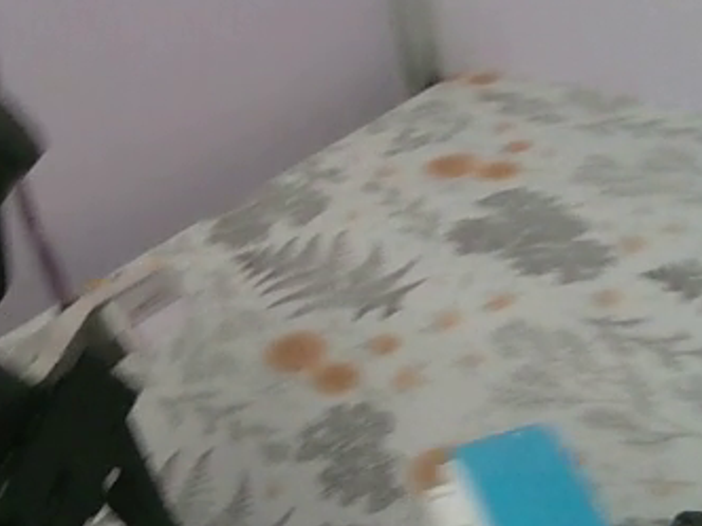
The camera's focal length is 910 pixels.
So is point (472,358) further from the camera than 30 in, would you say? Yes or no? No.
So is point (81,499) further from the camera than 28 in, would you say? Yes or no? No.
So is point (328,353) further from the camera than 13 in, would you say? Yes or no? Yes.
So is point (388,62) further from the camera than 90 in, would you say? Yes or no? No.
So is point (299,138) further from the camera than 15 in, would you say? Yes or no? Yes.
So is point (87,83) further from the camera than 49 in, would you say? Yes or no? No.
